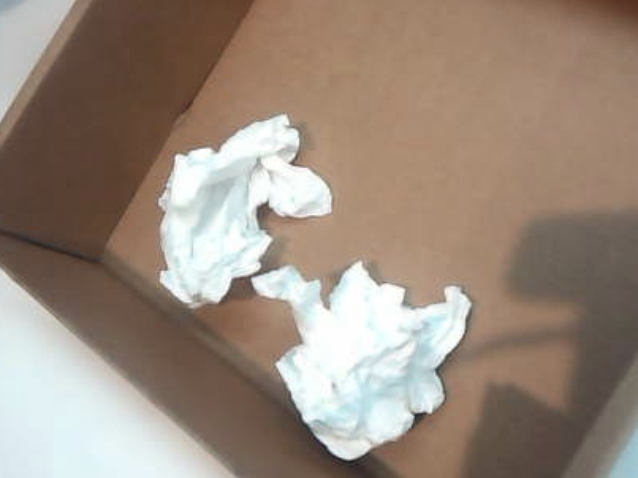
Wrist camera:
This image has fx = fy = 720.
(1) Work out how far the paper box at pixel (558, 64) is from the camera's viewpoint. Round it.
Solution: ~22 centimetres.
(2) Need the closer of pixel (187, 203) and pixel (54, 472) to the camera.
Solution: Pixel (187, 203).
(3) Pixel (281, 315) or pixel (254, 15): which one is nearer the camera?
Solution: Pixel (281, 315).
